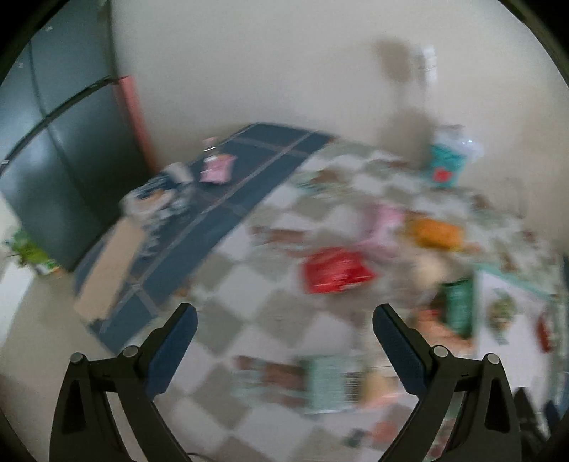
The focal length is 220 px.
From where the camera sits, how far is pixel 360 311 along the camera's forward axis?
0.814ft

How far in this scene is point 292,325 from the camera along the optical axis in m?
0.246

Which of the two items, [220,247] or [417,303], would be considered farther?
[220,247]

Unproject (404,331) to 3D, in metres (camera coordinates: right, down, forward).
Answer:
(0.051, 0.037, 0.077)

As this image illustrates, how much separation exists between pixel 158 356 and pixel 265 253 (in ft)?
0.830

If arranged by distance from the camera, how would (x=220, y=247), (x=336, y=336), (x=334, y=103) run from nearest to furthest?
(x=336, y=336), (x=220, y=247), (x=334, y=103)

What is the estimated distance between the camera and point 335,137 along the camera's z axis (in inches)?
20.74

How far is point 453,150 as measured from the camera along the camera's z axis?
1.060ft

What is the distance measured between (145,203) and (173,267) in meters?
0.168

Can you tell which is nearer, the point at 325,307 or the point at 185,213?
the point at 325,307

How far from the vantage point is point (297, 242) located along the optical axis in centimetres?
32.0

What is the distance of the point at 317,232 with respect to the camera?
0.330 meters

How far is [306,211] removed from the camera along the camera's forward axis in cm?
36.0

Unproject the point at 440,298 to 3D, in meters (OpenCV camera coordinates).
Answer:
(0.196, 0.068, 0.217)

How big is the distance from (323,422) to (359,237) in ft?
0.843

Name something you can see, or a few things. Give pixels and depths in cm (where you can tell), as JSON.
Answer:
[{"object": "red packet", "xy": [334, 272], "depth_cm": 24.3}, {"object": "dark cabinet", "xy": [53, 160]}]

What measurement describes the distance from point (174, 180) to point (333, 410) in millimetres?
462

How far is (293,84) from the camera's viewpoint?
482 millimetres
